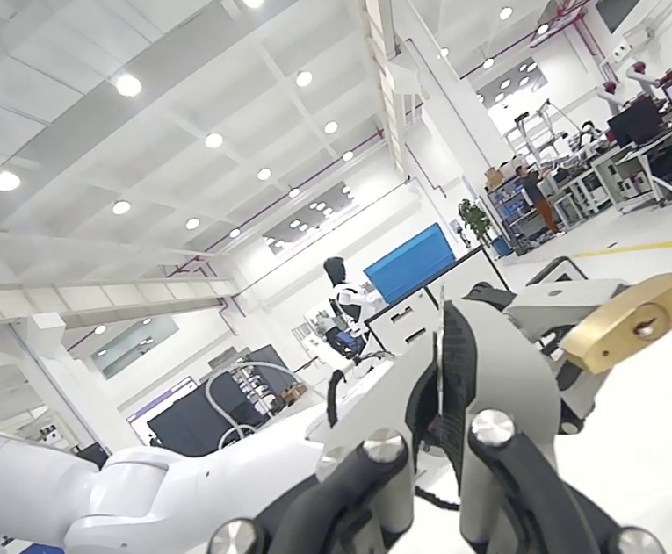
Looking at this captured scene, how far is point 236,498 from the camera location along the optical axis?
1.292 feet

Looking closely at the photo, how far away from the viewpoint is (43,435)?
565.7 cm

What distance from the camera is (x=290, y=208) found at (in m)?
6.98

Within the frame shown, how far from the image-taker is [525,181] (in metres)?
5.50

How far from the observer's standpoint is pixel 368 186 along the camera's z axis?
6.86m

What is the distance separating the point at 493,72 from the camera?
6.39 metres

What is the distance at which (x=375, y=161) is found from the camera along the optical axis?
22.606ft

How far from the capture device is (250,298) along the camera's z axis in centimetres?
714.2

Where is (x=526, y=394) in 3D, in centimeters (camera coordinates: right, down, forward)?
(4.5, 2.7, 9.2)
